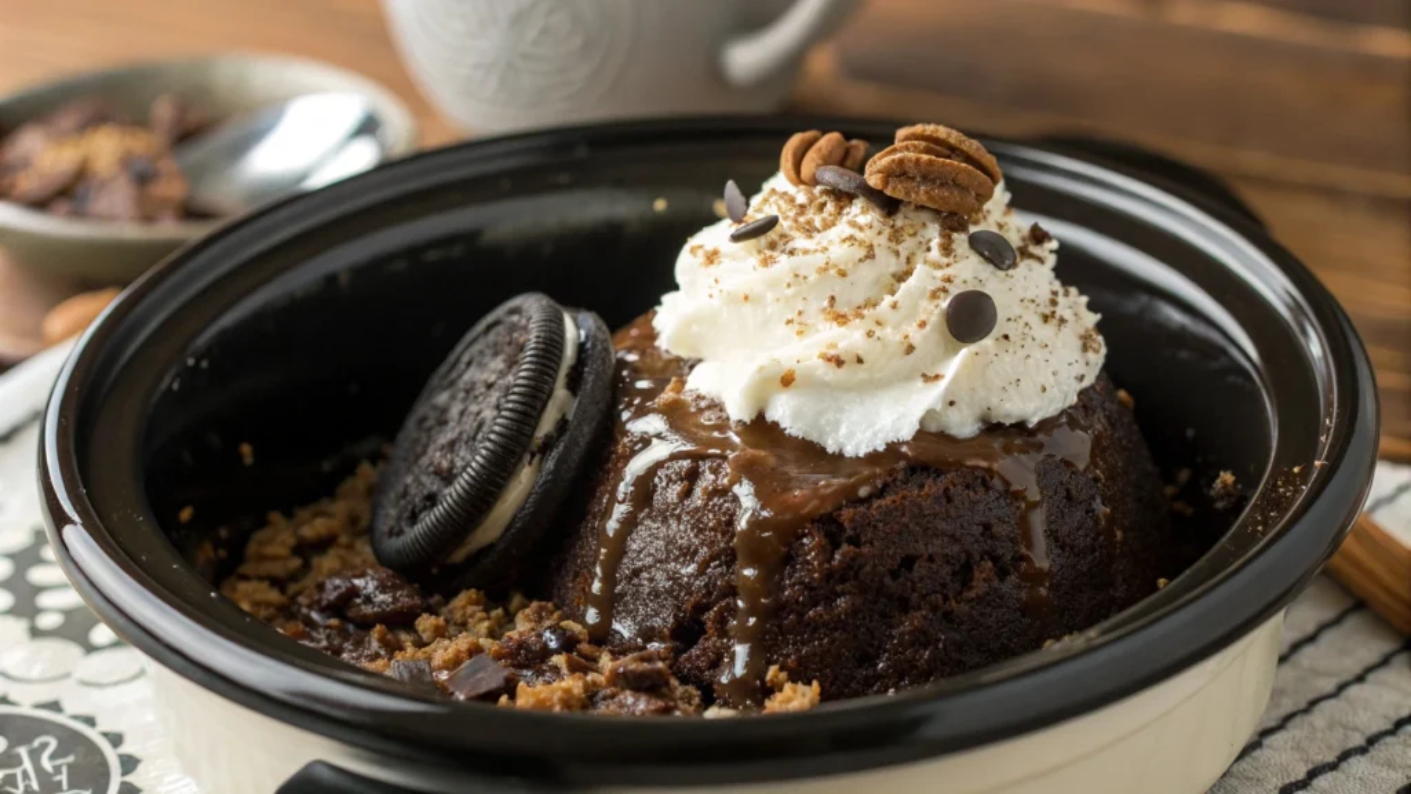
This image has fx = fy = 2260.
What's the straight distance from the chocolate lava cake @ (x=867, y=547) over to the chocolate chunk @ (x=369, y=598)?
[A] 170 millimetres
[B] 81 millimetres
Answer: [B] 81 millimetres
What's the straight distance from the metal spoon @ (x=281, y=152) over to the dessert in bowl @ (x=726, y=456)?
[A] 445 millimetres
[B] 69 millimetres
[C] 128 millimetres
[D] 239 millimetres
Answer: [D] 239 millimetres
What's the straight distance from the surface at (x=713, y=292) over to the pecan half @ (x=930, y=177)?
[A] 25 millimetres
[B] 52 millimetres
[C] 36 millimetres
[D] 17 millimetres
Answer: [C] 36 millimetres
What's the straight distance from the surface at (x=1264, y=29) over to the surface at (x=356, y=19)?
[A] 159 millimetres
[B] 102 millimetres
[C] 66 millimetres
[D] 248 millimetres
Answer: [D] 248 millimetres
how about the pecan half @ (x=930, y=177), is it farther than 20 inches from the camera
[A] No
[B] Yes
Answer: [A] No
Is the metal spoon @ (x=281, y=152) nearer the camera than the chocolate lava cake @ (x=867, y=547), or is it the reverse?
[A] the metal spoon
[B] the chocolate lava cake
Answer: [B] the chocolate lava cake
